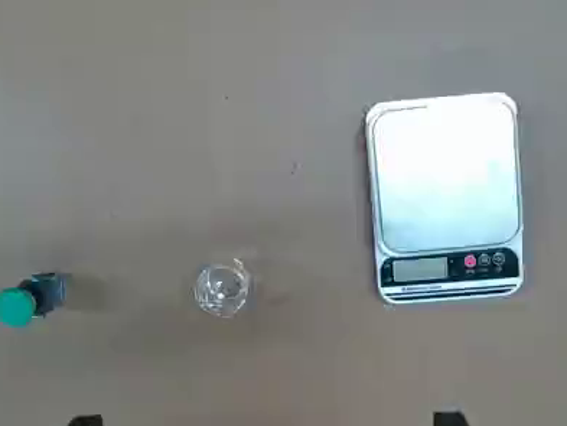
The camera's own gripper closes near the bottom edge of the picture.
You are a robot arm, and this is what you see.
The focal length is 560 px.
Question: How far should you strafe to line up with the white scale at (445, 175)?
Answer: 143 millimeters to the right

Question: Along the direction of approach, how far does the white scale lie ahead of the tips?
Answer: 394 millimeters

